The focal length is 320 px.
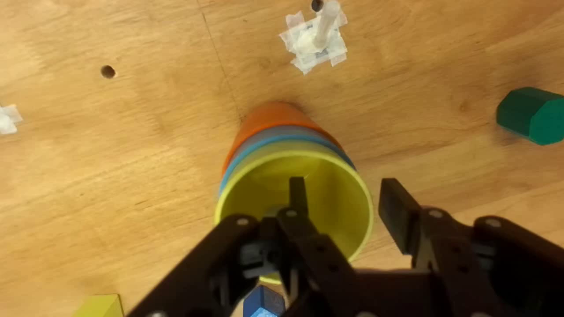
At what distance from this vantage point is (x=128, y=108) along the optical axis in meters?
0.254

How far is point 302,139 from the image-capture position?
0.165 metres

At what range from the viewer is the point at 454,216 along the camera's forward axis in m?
0.327

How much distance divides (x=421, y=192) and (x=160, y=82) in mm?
253

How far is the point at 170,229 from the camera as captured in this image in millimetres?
303

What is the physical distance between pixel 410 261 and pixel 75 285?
342 mm

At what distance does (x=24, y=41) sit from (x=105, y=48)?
0.054 metres

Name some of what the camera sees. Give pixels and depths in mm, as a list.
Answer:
- yellow cup (339, 211): 195 mm

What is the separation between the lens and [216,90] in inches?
10.00

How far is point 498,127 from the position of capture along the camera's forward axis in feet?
0.949

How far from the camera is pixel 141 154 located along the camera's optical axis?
0.886 ft

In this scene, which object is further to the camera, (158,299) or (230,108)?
(230,108)

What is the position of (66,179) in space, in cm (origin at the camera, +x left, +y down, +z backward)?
(18.3, 1.7, -27.4)

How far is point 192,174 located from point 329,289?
224 millimetres

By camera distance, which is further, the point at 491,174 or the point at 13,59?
the point at 491,174

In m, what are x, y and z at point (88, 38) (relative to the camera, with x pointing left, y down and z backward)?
(0.139, -0.087, -0.231)

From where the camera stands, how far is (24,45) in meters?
0.229

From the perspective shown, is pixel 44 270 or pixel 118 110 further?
pixel 44 270
